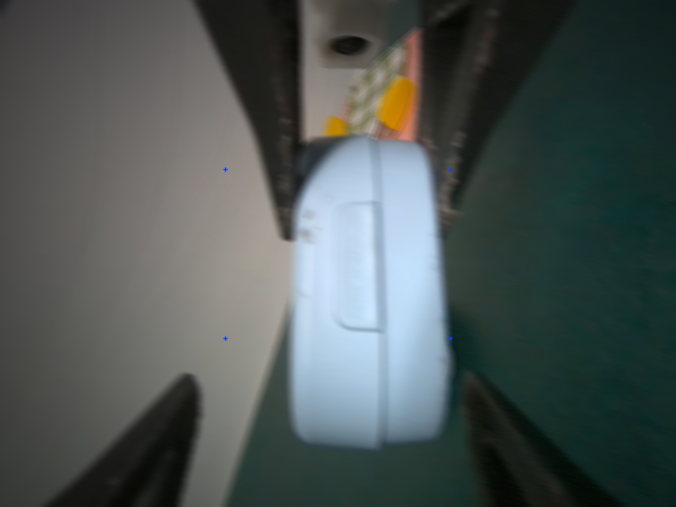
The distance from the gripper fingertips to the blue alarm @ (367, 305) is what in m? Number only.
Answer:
0.03
